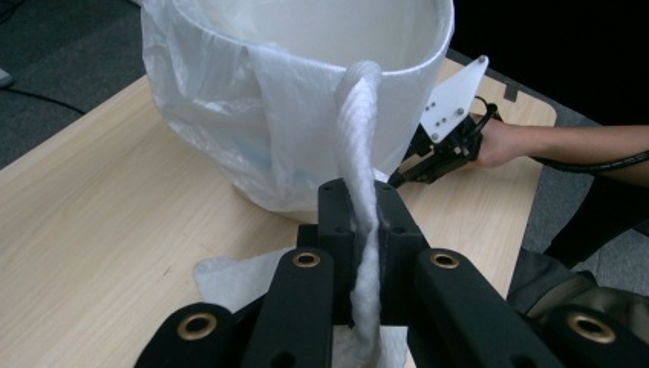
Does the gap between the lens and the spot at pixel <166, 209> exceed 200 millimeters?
yep
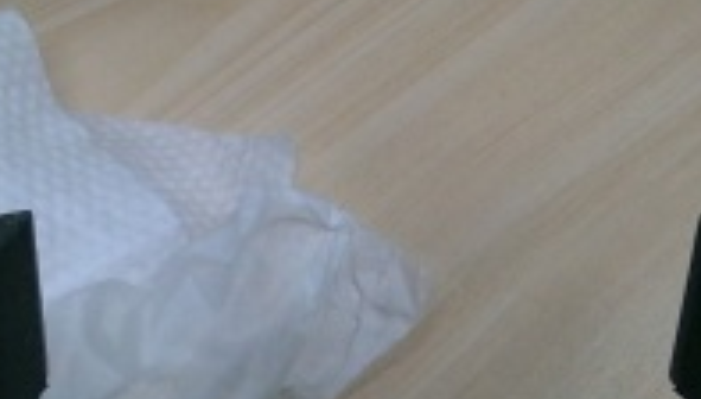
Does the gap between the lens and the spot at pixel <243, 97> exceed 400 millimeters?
nope
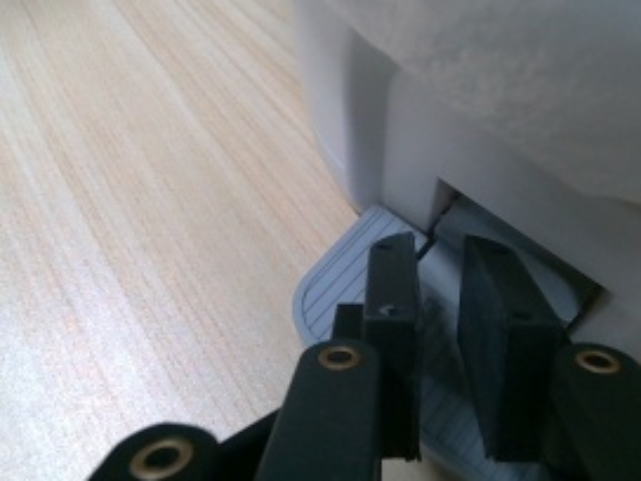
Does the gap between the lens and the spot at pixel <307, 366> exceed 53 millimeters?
yep
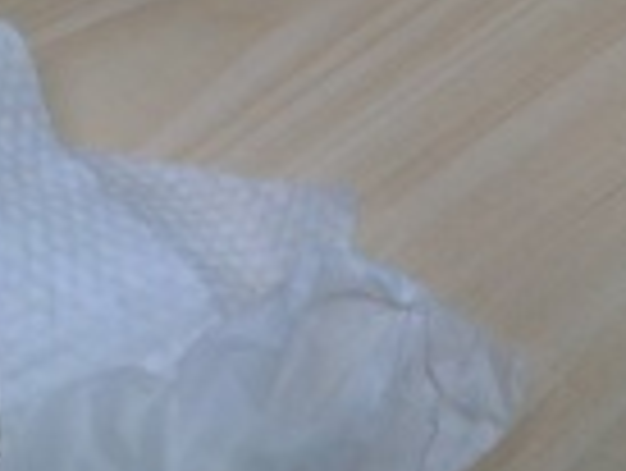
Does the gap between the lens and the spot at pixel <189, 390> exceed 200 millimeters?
nope
